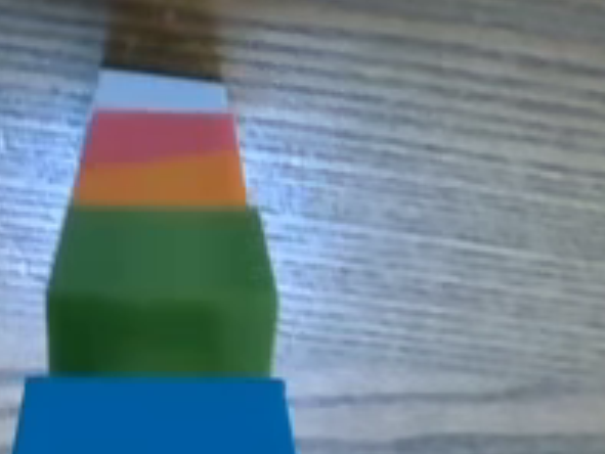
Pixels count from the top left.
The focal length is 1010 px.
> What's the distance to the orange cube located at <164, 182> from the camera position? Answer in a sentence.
The camera is 0.149 metres from the orange cube located at <164, 182>.
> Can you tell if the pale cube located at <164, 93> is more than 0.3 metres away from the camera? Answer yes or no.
no
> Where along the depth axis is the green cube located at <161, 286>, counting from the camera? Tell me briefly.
Approximately 0.119 metres.
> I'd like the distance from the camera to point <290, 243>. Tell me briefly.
Estimated at 0.223 metres.
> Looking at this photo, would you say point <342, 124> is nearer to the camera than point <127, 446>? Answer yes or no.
no
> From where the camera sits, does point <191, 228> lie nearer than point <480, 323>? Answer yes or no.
yes
